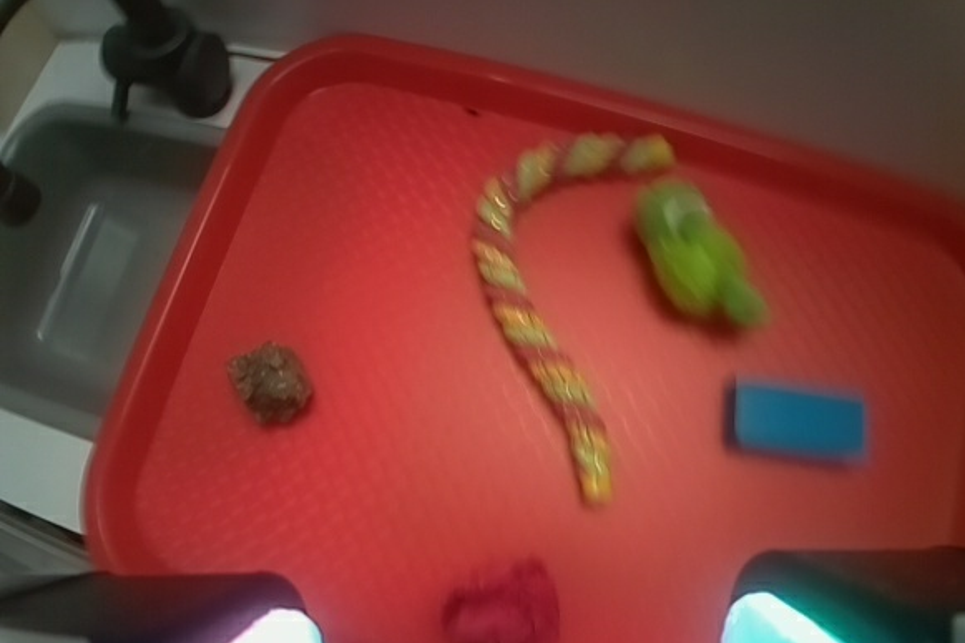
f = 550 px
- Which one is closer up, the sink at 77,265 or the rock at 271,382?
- the rock
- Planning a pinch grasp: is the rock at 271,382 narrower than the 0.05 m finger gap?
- yes
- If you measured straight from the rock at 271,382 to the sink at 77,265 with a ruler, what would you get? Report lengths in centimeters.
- about 15.7 cm
